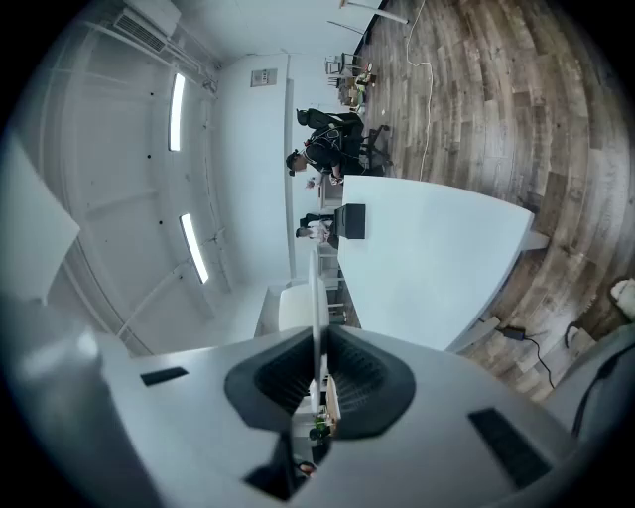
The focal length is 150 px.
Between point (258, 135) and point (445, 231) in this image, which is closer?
point (445, 231)

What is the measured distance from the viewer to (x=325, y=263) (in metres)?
3.809

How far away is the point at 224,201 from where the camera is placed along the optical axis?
2.804 metres

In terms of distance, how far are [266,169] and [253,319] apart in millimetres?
3060

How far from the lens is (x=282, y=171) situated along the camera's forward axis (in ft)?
8.877

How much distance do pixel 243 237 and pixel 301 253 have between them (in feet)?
4.631

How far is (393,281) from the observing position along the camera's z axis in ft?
1.223

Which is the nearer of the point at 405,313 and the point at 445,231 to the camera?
the point at 445,231

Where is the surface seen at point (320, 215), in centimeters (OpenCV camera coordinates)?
(-2.1, -73.6, 297.9)

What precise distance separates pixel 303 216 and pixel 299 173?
927mm

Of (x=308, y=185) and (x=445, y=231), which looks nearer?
(x=445, y=231)

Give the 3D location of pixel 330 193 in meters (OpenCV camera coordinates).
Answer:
(0.188, -1.236, 3.057)

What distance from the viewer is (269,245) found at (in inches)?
133.19

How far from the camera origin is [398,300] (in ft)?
1.143

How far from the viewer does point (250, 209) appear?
2966 mm

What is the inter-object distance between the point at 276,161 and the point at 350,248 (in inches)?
108.29

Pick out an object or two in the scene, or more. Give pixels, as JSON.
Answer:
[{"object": "plate", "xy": [316, 282]}]

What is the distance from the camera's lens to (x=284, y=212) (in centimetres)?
310.4
